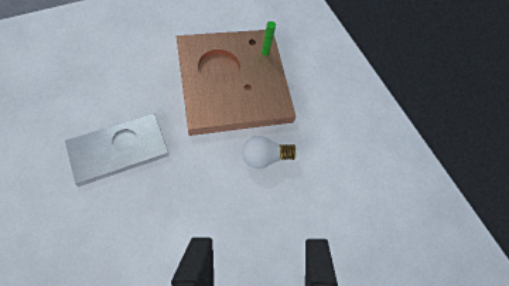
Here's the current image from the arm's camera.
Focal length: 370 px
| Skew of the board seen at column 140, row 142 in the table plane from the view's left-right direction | 23 deg |
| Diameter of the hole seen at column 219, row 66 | 4.7 cm |
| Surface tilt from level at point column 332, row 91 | 0 deg |
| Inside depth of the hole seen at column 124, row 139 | 0.3 cm |
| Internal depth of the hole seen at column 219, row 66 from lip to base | 0.9 cm |
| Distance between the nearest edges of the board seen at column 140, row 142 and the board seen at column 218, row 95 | 2.5 cm |
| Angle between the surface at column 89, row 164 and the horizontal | 0 deg |
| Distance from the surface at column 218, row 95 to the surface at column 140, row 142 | 9.3 cm |
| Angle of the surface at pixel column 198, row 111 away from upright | 90 deg |
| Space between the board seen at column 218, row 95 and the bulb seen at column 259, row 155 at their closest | 1.9 cm |
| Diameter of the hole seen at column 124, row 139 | 2.4 cm |
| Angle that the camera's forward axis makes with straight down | 24 deg |
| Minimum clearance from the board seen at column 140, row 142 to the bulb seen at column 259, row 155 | 7.3 cm |
